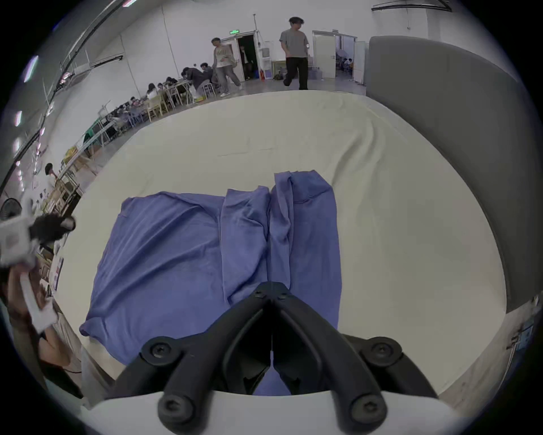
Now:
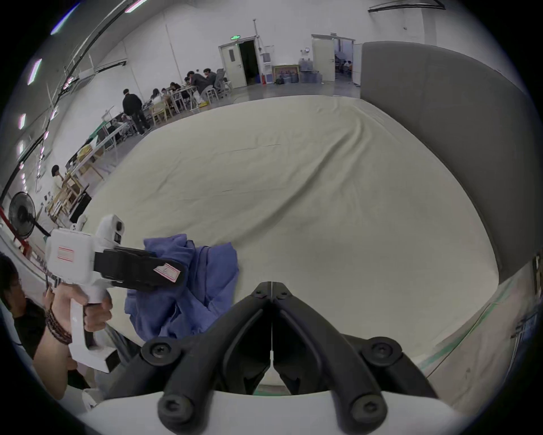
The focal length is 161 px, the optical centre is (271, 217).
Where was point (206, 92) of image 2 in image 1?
[202, 86]
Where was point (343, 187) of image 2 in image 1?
[360, 213]
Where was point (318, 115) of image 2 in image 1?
[323, 112]
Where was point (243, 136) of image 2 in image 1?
[233, 136]
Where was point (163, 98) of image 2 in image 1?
[158, 93]
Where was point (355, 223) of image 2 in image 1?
[375, 270]
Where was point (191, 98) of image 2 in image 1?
[188, 93]
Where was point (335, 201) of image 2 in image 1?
[351, 236]
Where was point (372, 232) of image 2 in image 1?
[395, 281]
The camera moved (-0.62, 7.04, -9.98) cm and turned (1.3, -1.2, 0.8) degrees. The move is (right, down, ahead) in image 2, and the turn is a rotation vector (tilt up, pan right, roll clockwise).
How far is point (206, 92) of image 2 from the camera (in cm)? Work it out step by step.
In image 1: (202, 86)
Lens distortion: too large to triangulate
Estimated depth ≈ 343.2 cm
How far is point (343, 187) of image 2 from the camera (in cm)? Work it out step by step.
In image 1: (360, 213)
Lens distortion: too large to triangulate
Estimated depth ≈ 36.1 cm
